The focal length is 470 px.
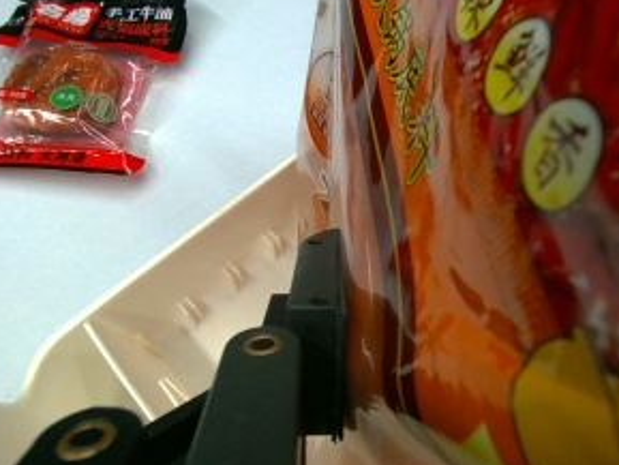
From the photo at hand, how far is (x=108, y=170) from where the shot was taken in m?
0.258

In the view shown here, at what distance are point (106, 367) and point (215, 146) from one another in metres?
0.139

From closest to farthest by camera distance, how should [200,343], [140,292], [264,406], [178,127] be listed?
[264,406]
[140,292]
[200,343]
[178,127]

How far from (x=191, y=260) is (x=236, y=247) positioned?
2.4 cm

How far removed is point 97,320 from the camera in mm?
180

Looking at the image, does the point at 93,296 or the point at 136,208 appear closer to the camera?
the point at 93,296

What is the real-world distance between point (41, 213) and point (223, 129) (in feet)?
0.351

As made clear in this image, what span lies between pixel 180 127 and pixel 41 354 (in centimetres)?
15.8

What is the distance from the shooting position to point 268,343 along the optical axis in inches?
3.23

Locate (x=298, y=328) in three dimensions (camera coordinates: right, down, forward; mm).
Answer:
(-2, 18, 88)

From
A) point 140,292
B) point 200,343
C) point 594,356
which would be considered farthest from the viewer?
point 200,343

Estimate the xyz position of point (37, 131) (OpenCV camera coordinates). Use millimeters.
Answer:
(-146, -54, 264)

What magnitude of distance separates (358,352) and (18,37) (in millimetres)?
326

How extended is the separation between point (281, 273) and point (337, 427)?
15.1cm

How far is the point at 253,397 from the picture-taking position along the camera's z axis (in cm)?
6.8

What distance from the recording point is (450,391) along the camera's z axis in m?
0.061

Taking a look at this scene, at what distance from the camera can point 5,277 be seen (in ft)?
0.793

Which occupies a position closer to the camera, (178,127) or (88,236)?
(88,236)

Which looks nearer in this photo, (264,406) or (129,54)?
(264,406)

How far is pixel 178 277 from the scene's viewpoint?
20.0 centimetres

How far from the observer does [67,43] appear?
29.7 centimetres

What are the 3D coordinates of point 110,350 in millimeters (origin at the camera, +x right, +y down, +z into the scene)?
(-72, 43, 175)

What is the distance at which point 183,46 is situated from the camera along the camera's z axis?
318mm
